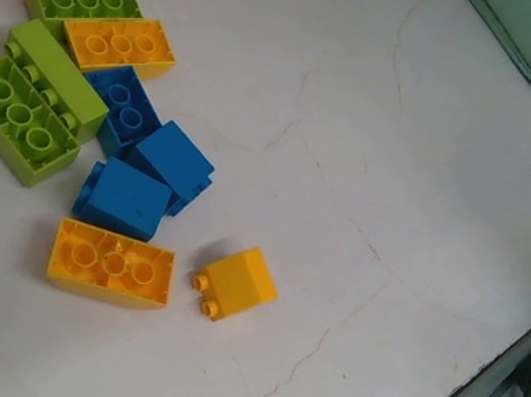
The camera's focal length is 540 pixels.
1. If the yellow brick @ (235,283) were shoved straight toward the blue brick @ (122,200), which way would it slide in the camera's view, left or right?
left
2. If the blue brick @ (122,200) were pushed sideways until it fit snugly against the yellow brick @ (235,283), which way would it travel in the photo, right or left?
right
